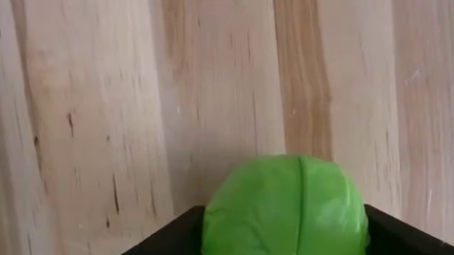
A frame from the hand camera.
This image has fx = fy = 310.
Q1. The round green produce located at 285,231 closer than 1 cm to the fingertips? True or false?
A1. False.

